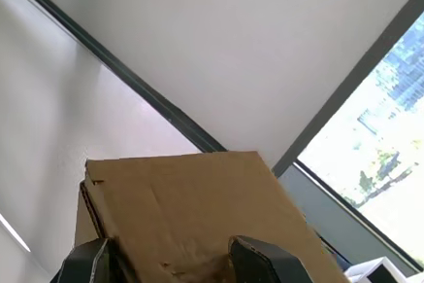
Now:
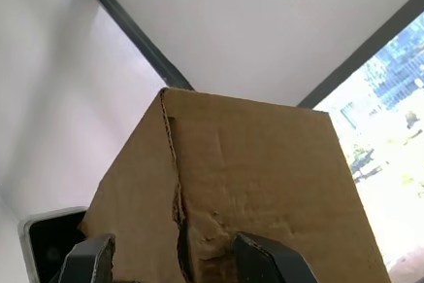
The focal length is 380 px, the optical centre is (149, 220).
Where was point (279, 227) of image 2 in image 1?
out of view
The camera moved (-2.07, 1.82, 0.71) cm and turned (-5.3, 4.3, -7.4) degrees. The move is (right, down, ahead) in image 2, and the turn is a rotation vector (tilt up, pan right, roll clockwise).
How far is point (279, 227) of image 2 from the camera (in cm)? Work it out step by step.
Match in image 1: out of view, so can't triangulate
Estimated depth ≈ 10.7 cm
